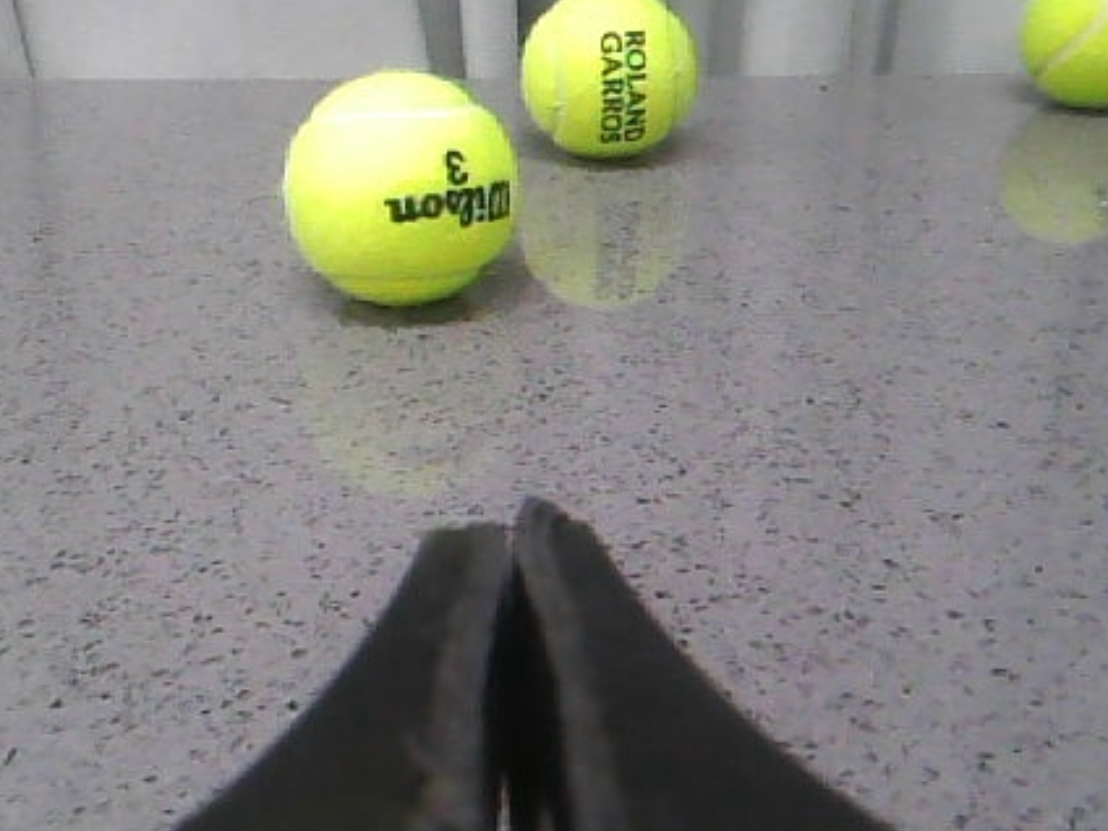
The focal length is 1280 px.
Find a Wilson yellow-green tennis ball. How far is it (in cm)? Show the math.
Position in the image: (403, 189)
Edges: (401, 71), (401, 307)
Apparent span = 307 - 71 = 236 px
True span: about 6.7 cm
Distance = focal length * true span / apparent span = 1280 * 6.7 / 236 = 36.3 cm
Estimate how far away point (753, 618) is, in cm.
24.7
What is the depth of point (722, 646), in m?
0.239
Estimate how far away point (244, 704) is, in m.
0.227
